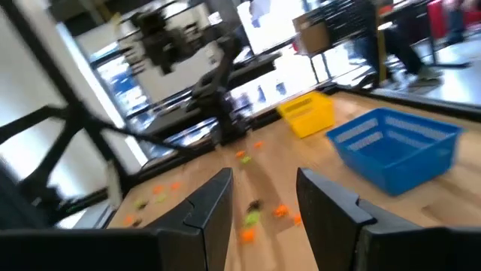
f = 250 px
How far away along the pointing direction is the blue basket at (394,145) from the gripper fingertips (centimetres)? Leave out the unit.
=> 27.5
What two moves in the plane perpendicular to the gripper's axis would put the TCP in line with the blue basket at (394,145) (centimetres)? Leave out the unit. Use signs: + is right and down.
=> 23.5, 9.9
